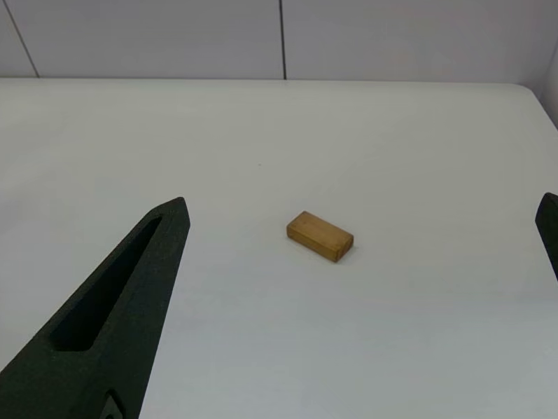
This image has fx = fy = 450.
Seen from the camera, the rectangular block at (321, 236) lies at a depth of 16 inches.
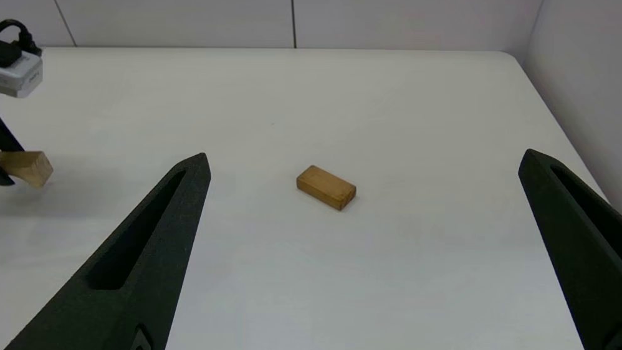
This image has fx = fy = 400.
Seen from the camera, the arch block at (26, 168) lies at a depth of 15 inches.
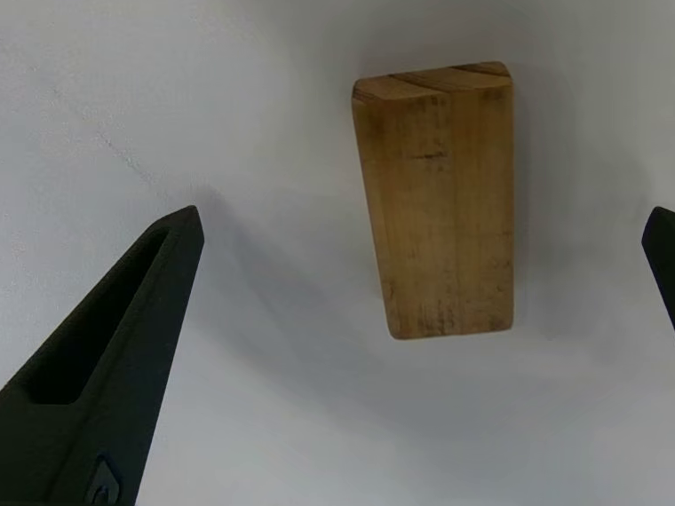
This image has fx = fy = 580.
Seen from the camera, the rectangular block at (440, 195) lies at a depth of 4 inches.
